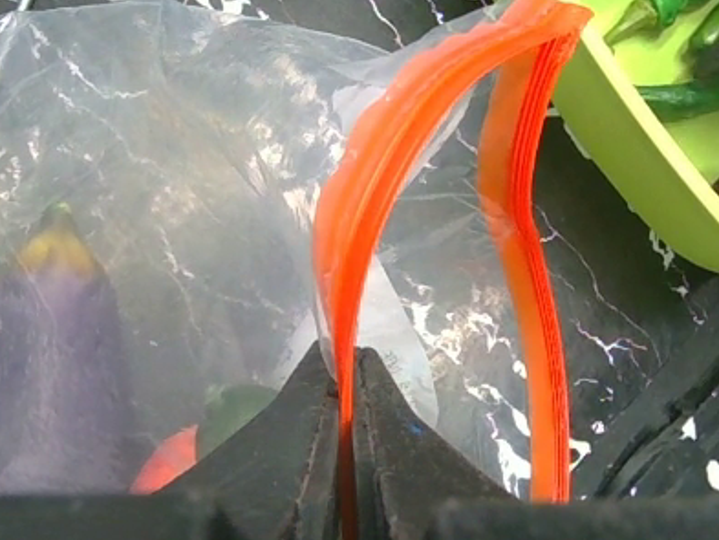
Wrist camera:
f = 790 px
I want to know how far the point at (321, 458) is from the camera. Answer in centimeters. 9.2
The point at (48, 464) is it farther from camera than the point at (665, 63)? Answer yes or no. No.
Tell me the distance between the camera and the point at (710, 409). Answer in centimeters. 42.1
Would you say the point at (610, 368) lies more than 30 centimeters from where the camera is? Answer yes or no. Yes.
